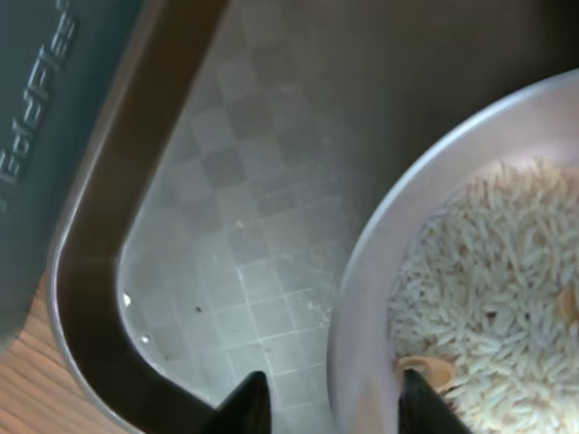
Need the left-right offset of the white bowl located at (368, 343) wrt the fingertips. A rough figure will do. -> 1 cm to the right to line up with the white bowl located at (368, 343).
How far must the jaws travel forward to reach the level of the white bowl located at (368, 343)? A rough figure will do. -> About 2 cm.
